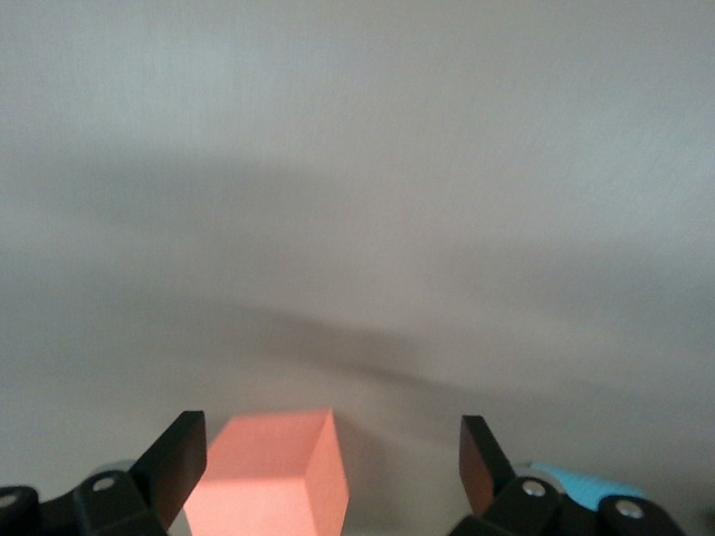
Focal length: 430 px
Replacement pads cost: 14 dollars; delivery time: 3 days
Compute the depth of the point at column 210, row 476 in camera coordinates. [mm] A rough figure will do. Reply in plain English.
It's roughly 205 mm from the lens.
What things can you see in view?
I can see a block, two black gripper fingers, a bright blue item partly hidden behind the right finger, and a plain grey surface.
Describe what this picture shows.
A salmon-orange block sits on a smooth grey surface near two black gripper fingers, with part of a light blue object showing behind the right one.
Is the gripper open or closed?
The gripper is open.
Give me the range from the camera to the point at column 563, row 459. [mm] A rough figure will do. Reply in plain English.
Somewhere near 235 mm.
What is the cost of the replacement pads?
14 dollars
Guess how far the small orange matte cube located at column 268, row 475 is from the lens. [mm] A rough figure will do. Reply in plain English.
199 mm.
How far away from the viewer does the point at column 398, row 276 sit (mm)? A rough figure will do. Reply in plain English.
Maybe 224 mm.
